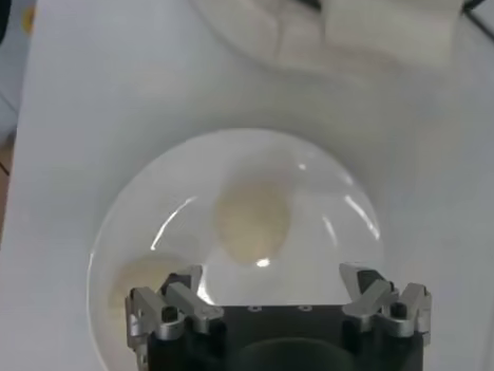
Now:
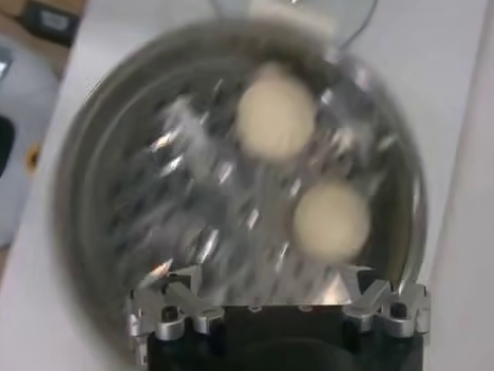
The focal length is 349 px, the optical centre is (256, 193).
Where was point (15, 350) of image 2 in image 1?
[63, 120]
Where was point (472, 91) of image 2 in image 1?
out of view
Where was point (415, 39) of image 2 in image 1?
out of view
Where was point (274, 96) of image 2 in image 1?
out of view
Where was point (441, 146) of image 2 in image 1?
out of view
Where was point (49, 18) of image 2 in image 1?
out of view
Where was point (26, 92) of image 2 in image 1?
out of view
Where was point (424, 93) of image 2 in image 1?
out of view
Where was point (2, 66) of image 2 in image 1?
out of view
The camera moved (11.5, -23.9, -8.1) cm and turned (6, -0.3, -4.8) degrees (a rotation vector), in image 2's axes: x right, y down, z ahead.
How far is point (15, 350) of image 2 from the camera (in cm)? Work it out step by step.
Same point in image 1: (63, 120)
Lens distortion: small
Without the rotation = (63, 120) rotated by (-6, 0.3, 4.8) degrees = (74, 142)
Disparity in y = 142 - 350 = -208 px
Pixels from centre = 142 - 193 = -51 px
Depth = (focal length * move down - pixels from centre * move ahead) / disparity = (349 * (-23.9) - (-51) * (-8.1)) / (-208) = (-8341.1 - 413.1) / (-208) = -8754.2 / (-208) = 42.1 cm
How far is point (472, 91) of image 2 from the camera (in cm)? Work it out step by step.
Same point in image 1: out of view, so can't triangulate
Estimated depth: about 57.4 cm
